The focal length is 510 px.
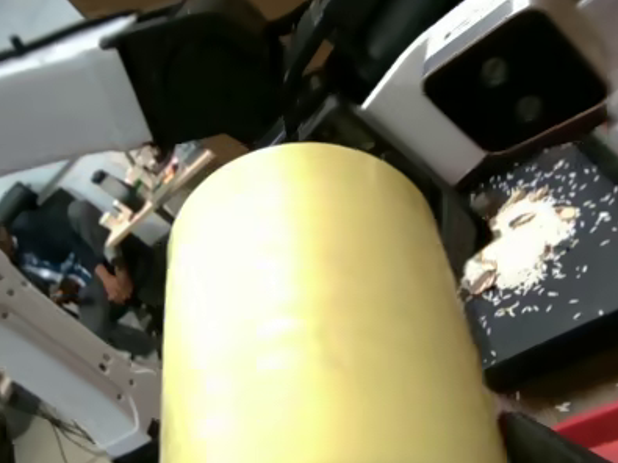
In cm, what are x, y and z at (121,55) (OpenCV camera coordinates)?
(-8.6, -8.1, 22.7)

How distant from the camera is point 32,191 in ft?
7.750

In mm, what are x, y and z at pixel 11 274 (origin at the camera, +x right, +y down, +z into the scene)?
(-217, 31, 347)

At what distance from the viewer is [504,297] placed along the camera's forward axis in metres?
0.463

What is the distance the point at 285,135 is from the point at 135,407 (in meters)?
0.293

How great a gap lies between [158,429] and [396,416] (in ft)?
1.249

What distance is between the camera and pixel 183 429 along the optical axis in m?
0.078

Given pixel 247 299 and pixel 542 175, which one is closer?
pixel 247 299

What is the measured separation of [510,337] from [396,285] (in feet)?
1.249

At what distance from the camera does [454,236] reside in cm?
17.7

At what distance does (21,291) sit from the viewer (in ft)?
1.139

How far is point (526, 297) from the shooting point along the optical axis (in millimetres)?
447

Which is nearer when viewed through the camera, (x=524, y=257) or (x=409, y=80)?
(x=409, y=80)

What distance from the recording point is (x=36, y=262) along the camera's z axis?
230.0 centimetres

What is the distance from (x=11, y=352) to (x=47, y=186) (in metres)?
2.302

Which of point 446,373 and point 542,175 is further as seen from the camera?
point 542,175

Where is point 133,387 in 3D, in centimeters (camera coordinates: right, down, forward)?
(-14.3, 12.8, 39.8)

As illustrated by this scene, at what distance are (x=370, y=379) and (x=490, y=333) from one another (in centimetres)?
40.2

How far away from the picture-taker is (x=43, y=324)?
1.151ft

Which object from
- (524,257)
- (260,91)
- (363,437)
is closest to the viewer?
(363,437)

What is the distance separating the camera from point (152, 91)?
0.235 meters

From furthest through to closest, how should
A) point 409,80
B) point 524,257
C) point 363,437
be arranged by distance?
point 524,257 → point 409,80 → point 363,437

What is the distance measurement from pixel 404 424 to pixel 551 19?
0.130 m
